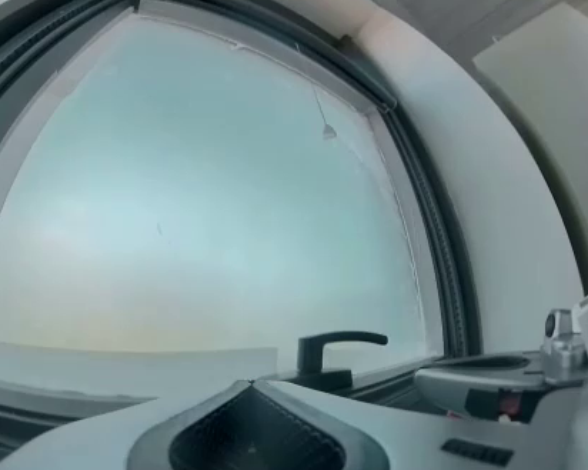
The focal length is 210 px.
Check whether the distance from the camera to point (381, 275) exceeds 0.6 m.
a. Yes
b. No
b. No

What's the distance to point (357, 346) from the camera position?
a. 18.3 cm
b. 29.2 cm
b. 29.2 cm

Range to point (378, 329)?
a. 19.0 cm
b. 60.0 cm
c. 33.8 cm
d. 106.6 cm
c. 33.8 cm

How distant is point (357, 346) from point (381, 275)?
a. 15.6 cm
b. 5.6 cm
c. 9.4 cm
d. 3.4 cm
a. 15.6 cm

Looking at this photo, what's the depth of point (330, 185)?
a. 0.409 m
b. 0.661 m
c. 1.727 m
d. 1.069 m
a. 0.409 m

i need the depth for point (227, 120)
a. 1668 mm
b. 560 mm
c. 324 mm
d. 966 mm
c. 324 mm

